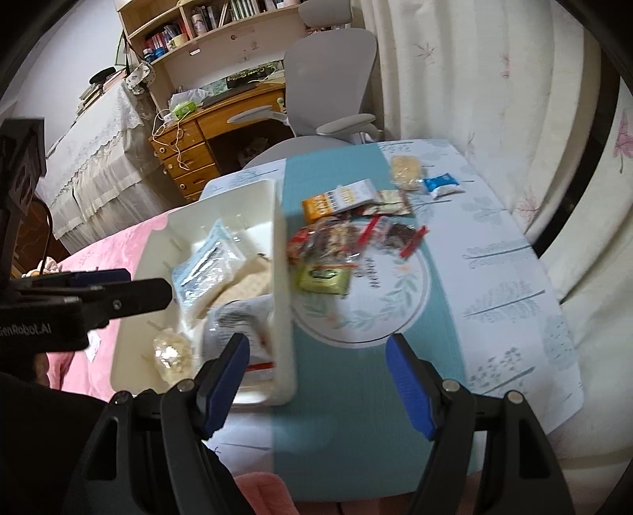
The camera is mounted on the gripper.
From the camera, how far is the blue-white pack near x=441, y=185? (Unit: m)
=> The blue-white pack near x=441, y=185 sits about 0.385 m away.
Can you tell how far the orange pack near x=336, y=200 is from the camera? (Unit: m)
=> 0.378 m from the camera.
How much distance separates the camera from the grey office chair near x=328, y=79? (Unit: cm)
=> Depth: 71.9 cm.
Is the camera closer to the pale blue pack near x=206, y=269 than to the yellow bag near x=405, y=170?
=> yep
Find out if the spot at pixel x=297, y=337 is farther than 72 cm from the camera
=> nope
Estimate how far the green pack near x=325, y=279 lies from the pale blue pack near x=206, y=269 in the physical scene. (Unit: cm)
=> It's about 18.0 cm.
